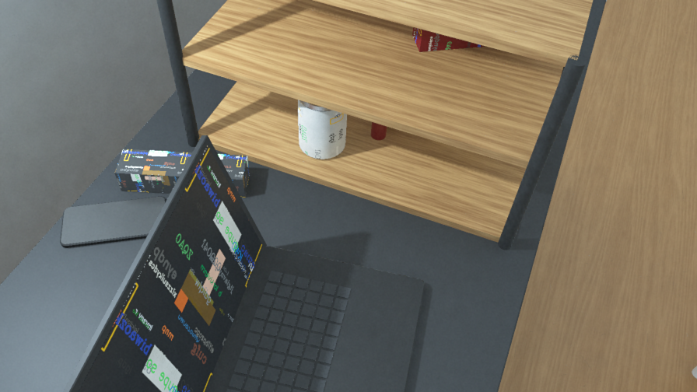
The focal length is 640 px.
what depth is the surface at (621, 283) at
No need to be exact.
172 centimetres from the camera.
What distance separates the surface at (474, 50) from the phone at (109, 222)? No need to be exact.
Straight line: 58 centimetres.
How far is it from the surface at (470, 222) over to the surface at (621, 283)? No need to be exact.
About 98 centimetres, straight-line.
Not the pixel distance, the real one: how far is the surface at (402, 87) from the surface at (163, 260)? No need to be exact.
approx 40 centimetres
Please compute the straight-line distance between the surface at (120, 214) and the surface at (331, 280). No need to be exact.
I'd say 32 centimetres.
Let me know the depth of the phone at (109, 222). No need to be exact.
Roughly 91 centimetres.
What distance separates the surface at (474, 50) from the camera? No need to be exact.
93 centimetres, roughly.
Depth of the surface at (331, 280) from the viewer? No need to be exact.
I'd say 86 centimetres.
